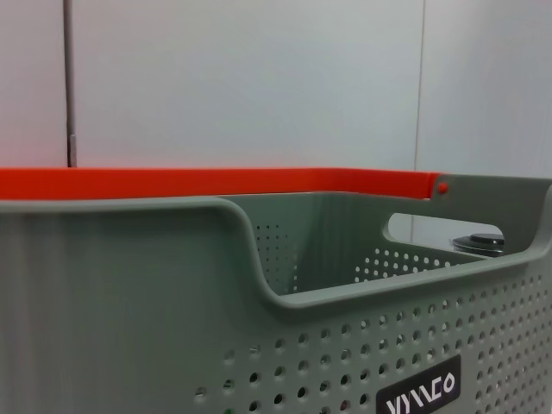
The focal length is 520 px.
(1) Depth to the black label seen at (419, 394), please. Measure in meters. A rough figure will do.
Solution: 0.23 meters
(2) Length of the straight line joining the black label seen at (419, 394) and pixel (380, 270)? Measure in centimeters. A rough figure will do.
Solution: 25 centimeters
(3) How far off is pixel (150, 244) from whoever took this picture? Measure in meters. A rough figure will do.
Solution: 0.16 meters
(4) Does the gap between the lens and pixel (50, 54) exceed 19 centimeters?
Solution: yes
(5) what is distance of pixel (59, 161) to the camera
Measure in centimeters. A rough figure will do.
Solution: 39 centimeters
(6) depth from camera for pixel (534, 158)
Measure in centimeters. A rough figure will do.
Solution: 79 centimeters
